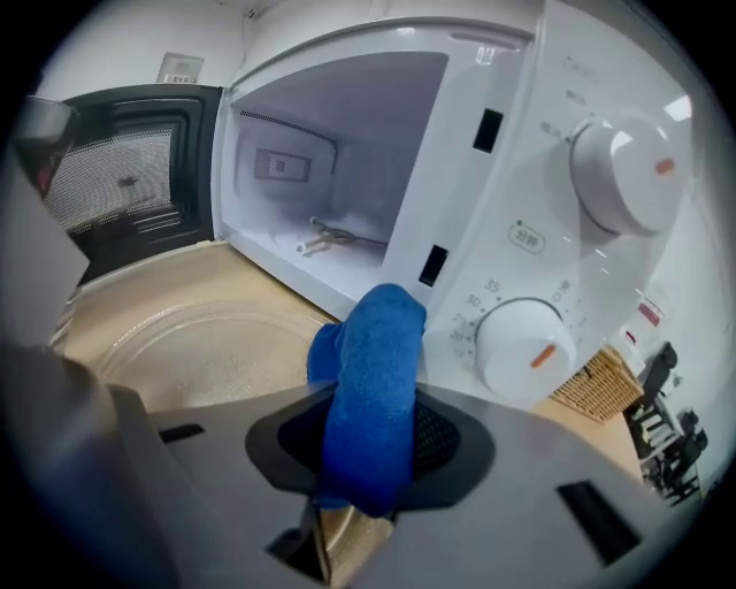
Find the distance between the control dials seen at (x=523, y=344) and the camera. Measure in millimeters.
Somewhere near 49 mm.
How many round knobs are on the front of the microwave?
There are two round knobs.
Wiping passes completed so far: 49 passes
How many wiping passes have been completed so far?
So far, 49 passes have been completed.
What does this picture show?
A gripper holds a blue cloth in front of an open white microwave, with a clear glass plate resting on the table beside it.
